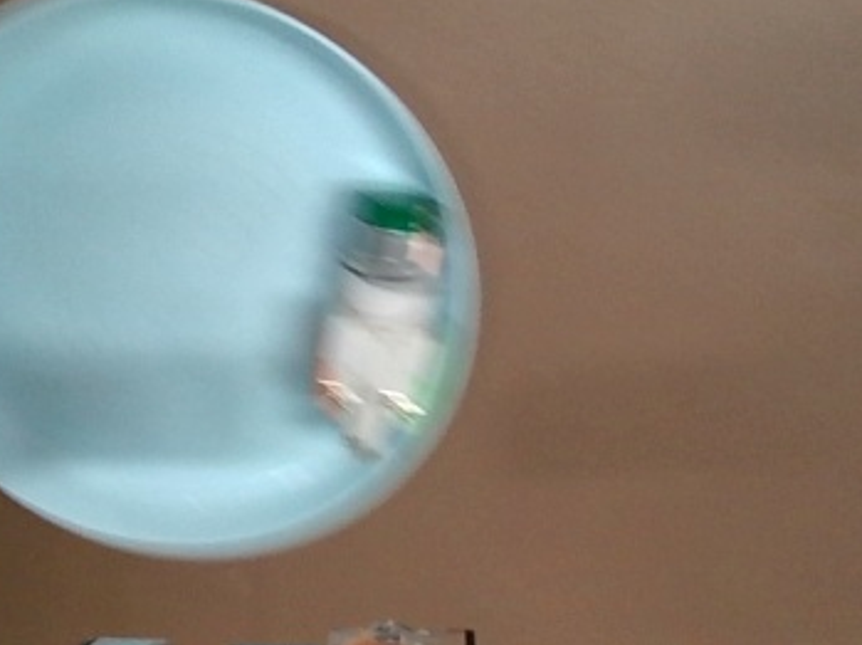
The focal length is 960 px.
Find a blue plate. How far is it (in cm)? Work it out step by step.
Position in the image: (117, 174)
Edges: (44, 515), (292, 20)
Apparent span = sqrt((292 - 44)^2 + (515 - 20)^2) = 554 px
Physical span: about 18.1 cm
Distance = focal length * physical span / apparent span = 960 * 18.1 / 554 = 31.4 cm
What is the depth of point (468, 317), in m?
0.314
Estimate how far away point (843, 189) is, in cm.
29.0
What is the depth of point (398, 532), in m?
0.356
